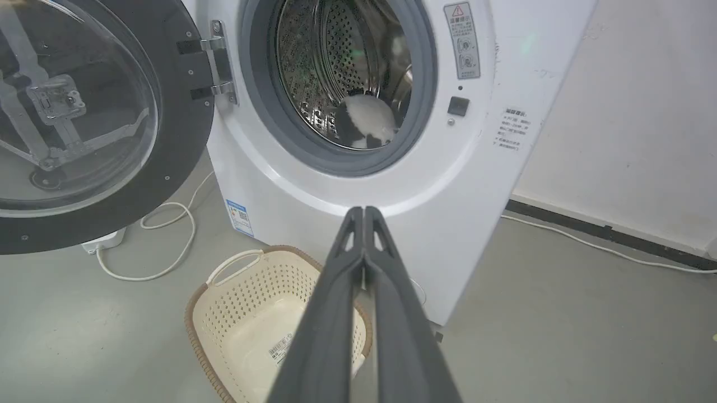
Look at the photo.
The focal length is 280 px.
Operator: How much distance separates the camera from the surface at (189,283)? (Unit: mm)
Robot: 675 millimeters
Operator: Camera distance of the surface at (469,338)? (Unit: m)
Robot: 0.597 meters
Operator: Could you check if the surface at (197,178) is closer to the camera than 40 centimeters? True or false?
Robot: false
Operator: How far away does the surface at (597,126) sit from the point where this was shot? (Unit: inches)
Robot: 27.9 inches
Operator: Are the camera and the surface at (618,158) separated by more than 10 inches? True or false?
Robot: true
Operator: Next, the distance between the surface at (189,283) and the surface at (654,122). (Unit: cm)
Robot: 123.0 centimeters
